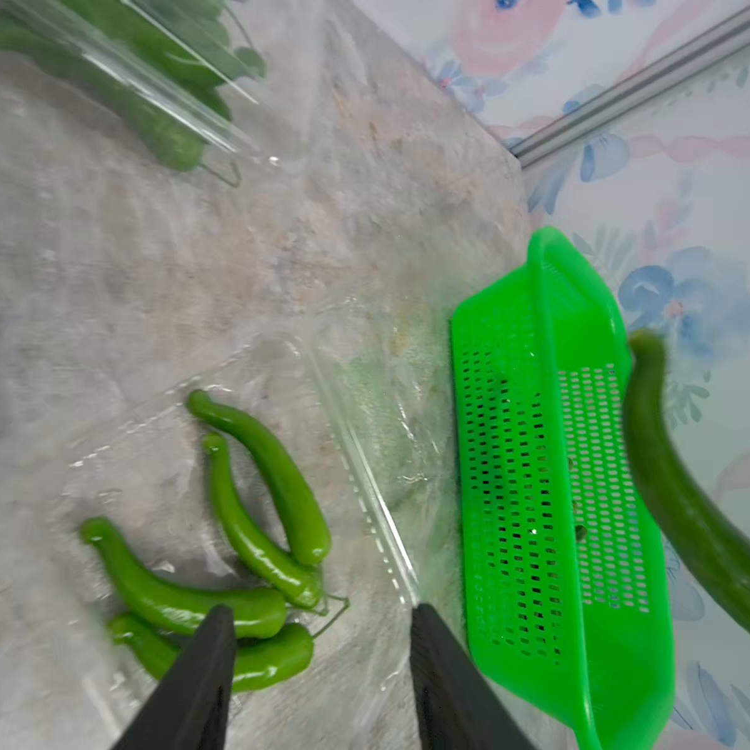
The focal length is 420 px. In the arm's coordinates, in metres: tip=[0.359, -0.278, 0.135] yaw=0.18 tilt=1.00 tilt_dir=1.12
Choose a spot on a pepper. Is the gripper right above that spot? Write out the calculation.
Pepper: at (172, 605)
Where the gripper would land: (148, 572)
Gap right in the image ≈ 0.010 m
Gap up in the image ≈ -0.012 m
Image right, in the arm's axes = (cos(yaw), sin(yaw)) = (cos(0.18), sin(0.18)) = (0.984, 0.179)
Image up, in the arm's axes = (-sin(yaw), cos(yaw)) = (-0.179, 0.984)
Move = gap right · image right + gap up · image up = 0.010 · (0.984, 0.179) + (-0.012) · (-0.179, 0.984) = (0.012, -0.010) m
New position = tip + move = (0.359, -0.278) + (0.012, -0.010) = (0.371, -0.288) m
Length of the move = √(0.012² + (-0.010)²) = 0.016 m
Lined up (within 0.02 m)? 0.016 < 0.02, so yes
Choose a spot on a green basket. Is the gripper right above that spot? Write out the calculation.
Green basket: at (568, 605)
Where the gripper would land: (148, 572)
Gap right in the image ≈ 0.238 m
Gap up in the image ≈ -0.032 m
Image right, in the arm's axes = (cos(yaw), sin(yaw)) = (cos(0.18), sin(0.18)) = (0.984, 0.179)
Image up, in the arm's axes = (-sin(yaw), cos(yaw)) = (-0.179, 0.984)
Move = gap right · image right + gap up · image up = 0.238 · (0.984, 0.179) + (-0.032) · (-0.179, 0.984) = (0.240, 0.011) m
New position = tip + move = (0.359, -0.278) + (0.240, 0.011) = (0.599, -0.267) m
Length of the move = √(0.240² + 0.011²) = 0.240 m
Lined up (within 0.02 m)? 0.240 ≥ 0.02, so no
